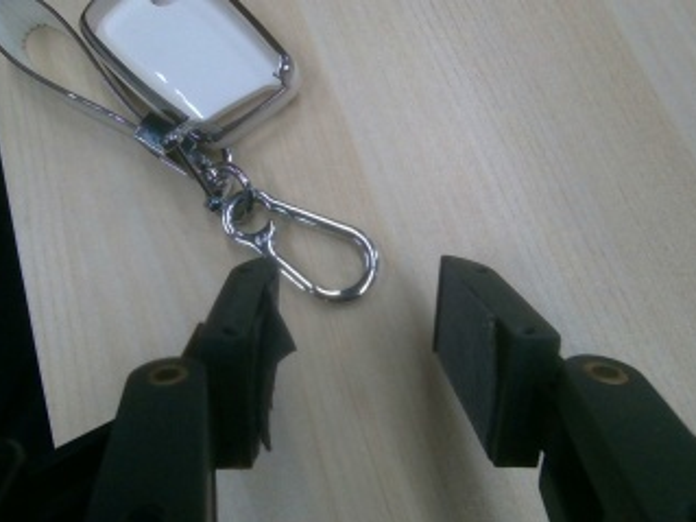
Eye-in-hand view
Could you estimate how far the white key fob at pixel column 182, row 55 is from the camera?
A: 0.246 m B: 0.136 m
B

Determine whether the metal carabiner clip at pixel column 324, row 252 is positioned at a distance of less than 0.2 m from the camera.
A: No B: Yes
B

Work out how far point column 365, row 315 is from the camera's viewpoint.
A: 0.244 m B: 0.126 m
B

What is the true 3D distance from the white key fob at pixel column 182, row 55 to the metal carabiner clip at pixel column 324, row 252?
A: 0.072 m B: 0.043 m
A

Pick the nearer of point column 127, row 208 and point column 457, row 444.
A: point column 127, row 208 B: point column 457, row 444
B

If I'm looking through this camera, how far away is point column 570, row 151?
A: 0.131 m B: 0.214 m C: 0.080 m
A

